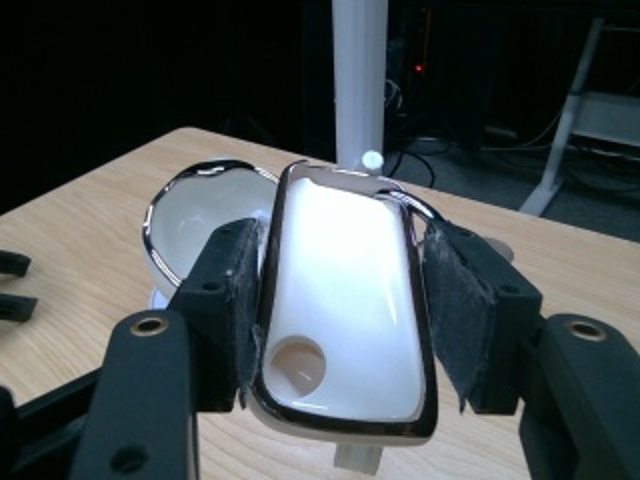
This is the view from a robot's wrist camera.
1. What's the distance to the surface at 37,385 from the camera position (inches)? A rough figure will do. Digits only.
14
2. Depth of the spoon near 343,301 from the viewer (inches)? A rough figure will do. Digits only.
3
3. Please tell me whether the bowl near 203,215 or the surface at 303,81 is farther from the camera.
surface at 303,81
4. Out of the surface at 569,203 and the post near 361,81, which one is the farther away?
surface at 569,203
5. For the surface at 617,139 and the surface at 169,187, whose distance to the camera is larger?
surface at 617,139
6. Camera distance of the surface at 207,97 (inches)? A rough figure will do. Digits only.
57
